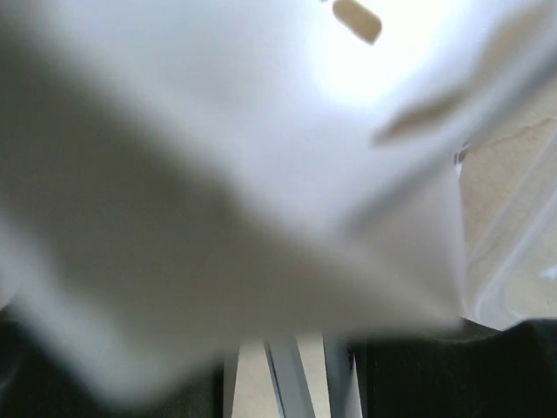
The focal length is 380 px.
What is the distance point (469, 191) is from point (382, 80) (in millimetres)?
60

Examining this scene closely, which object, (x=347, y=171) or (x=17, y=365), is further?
(x=347, y=171)

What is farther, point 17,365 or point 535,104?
point 535,104

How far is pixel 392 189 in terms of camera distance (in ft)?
0.495

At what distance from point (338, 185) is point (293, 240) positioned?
29mm

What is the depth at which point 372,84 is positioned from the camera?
0.153 m

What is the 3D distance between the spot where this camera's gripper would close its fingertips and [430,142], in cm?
7.1

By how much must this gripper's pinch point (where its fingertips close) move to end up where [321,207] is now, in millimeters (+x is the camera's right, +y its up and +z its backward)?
(10, 18, -6)

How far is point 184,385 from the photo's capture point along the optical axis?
0.066 metres

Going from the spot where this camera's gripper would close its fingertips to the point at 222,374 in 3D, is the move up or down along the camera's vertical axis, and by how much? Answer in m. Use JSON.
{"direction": "down", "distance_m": 0.023}

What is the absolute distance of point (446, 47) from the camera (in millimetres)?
149

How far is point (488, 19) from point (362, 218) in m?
0.094

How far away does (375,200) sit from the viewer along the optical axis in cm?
15.1

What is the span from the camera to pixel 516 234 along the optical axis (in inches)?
5.86

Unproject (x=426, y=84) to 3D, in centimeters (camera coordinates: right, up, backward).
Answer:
(6.1, 5.0, -15.0)

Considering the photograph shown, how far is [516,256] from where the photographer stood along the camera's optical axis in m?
0.150

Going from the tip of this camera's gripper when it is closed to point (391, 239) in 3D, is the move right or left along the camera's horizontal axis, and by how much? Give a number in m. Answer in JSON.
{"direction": "right", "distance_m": 0.039}

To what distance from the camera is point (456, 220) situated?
0.494ft

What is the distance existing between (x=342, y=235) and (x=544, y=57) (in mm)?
104

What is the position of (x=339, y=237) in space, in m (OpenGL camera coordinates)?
(0.026, -0.012, -0.155)

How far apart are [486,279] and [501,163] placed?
0.050 meters

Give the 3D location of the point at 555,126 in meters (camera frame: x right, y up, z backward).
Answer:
(0.107, 0.032, -0.138)

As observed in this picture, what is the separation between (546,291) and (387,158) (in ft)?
0.278

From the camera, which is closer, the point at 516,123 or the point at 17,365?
the point at 17,365

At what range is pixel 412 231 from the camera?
0.151 metres
